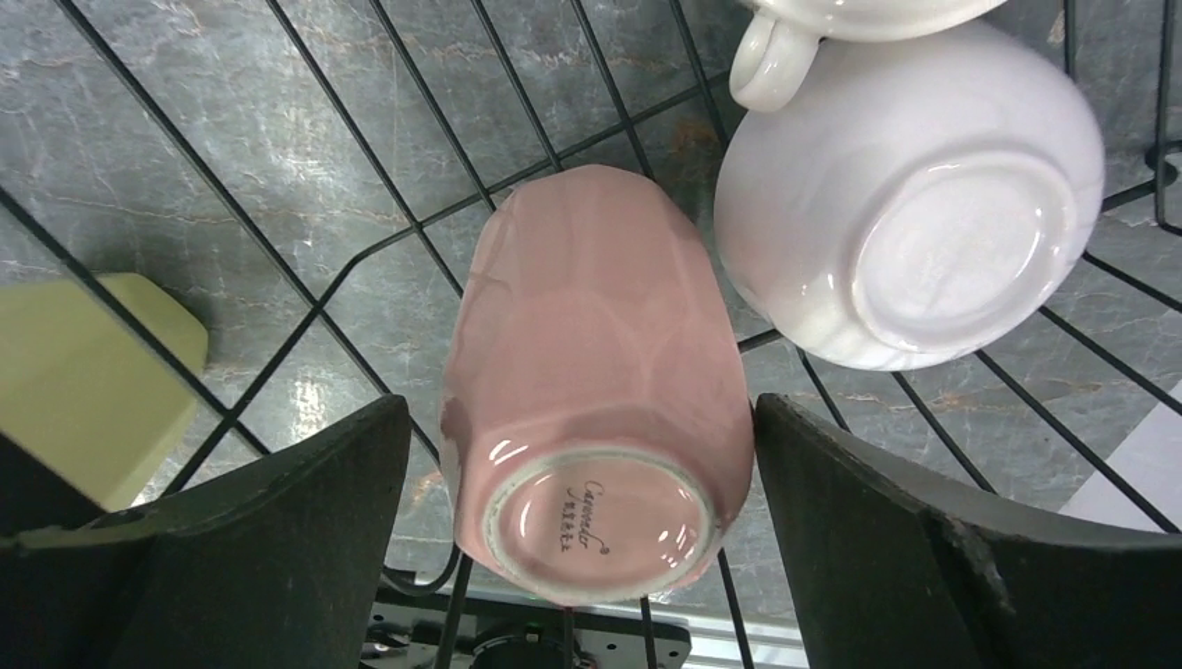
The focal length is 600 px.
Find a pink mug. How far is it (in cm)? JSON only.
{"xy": [597, 453], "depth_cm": 10.7}
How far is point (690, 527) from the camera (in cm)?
11.8
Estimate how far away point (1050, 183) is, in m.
0.148
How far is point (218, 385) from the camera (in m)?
0.272
